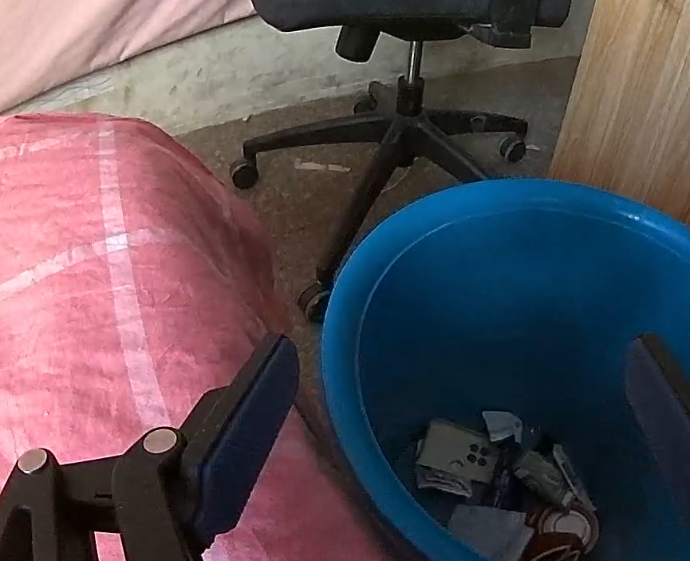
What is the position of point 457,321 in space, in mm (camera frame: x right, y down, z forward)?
(75, 28, 327)

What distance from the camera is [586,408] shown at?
38.6 cm

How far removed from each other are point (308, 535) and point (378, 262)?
0.493ft

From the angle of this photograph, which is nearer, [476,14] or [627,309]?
[627,309]

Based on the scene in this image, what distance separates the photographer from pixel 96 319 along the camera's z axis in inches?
6.46

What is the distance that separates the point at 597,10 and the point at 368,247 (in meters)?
0.52

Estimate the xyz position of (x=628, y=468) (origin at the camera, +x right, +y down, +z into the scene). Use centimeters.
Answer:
(22.4, 16.7, 34.1)

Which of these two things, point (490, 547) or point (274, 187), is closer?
point (490, 547)

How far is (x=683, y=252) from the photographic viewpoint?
0.853ft

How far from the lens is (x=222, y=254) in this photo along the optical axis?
292mm

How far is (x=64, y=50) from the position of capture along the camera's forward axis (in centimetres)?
82.2

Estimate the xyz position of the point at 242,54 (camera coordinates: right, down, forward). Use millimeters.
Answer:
(-265, -515, 1058)

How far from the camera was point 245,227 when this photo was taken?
346 millimetres

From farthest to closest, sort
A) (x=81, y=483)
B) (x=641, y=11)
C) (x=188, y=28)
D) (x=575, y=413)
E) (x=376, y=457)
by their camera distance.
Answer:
1. (x=188, y=28)
2. (x=641, y=11)
3. (x=575, y=413)
4. (x=376, y=457)
5. (x=81, y=483)

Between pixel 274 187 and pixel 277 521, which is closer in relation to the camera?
pixel 277 521

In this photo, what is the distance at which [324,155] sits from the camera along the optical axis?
3.473 ft

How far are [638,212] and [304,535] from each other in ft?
0.91

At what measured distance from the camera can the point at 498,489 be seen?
388mm

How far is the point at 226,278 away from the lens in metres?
0.22

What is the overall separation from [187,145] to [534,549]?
1.07m

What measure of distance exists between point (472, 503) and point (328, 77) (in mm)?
1098

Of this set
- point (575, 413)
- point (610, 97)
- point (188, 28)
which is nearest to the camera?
point (575, 413)

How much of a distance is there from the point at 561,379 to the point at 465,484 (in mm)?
125
